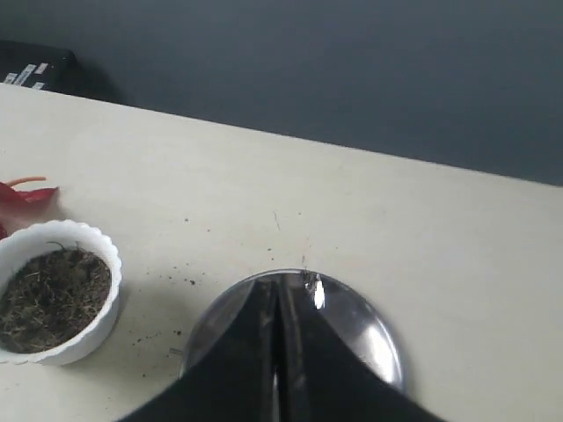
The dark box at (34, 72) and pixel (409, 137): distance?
87 centimeters
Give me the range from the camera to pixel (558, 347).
44 centimeters
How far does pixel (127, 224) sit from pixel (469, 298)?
39 centimeters
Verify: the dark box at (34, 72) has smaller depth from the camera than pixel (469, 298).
no
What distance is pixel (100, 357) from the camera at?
41 centimeters
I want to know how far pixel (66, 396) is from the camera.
39 centimeters
